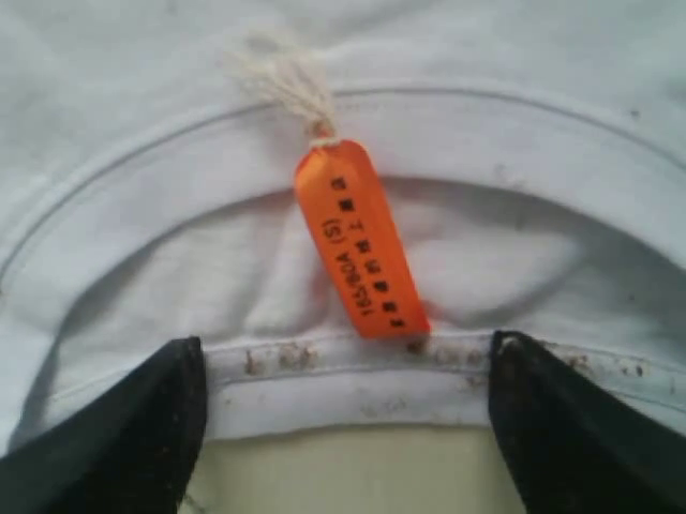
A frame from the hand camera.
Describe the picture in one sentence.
A close-up of a white garment's neckline with an orange size tag tied on by pale threads, and two black gripper fingertips at the lower edge.

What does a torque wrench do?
It tightens a bolt or nut to a set amount of turning force.

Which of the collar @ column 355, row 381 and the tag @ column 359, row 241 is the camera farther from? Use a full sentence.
Given the collar @ column 355, row 381 and the tag @ column 359, row 241, the farther one from the lens is the collar.

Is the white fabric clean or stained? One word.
Stained

